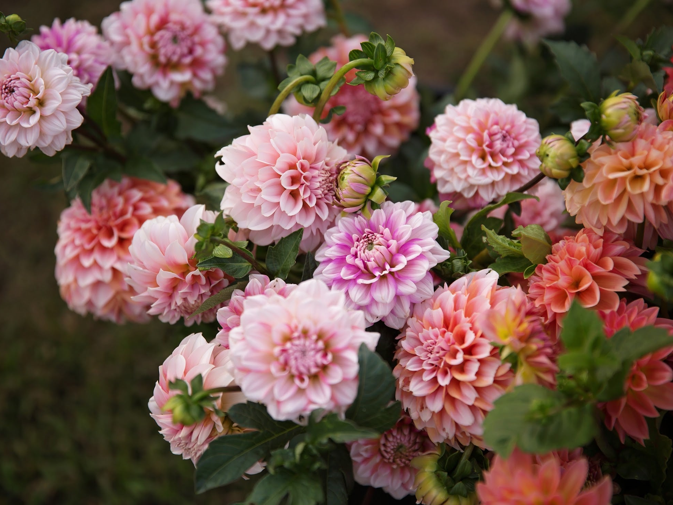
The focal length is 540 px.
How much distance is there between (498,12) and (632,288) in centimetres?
113

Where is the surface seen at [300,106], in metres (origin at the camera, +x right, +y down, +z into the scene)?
(-0.05, -0.22, 0.79)

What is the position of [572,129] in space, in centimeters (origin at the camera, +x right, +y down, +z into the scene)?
(26, -14, 60)

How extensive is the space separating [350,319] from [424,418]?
0.12 metres

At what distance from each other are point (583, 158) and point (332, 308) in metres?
0.26

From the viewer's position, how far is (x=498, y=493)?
1.32ft

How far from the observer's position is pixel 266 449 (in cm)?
47

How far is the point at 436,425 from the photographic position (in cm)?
48

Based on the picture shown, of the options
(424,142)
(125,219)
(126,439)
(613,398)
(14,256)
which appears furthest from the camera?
(14,256)

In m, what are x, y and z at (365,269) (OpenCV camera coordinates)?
(0.03, 0.01, 0.47)

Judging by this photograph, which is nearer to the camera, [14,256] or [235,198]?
[235,198]

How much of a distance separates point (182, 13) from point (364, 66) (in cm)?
31

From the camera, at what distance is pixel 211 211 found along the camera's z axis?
57 cm

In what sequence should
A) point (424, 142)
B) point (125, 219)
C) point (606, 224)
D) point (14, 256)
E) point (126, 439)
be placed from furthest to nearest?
point (14, 256), point (126, 439), point (424, 142), point (125, 219), point (606, 224)

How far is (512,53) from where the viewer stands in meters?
1.09

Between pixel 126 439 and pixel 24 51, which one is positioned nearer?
pixel 24 51

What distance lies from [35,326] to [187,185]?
1.79 ft

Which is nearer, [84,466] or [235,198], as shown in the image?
[235,198]

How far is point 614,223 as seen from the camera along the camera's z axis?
18.5 inches

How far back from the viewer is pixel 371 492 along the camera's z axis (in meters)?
0.58

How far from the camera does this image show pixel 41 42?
619 mm

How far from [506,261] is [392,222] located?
0.44 ft

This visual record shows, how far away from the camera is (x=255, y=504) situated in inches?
17.4
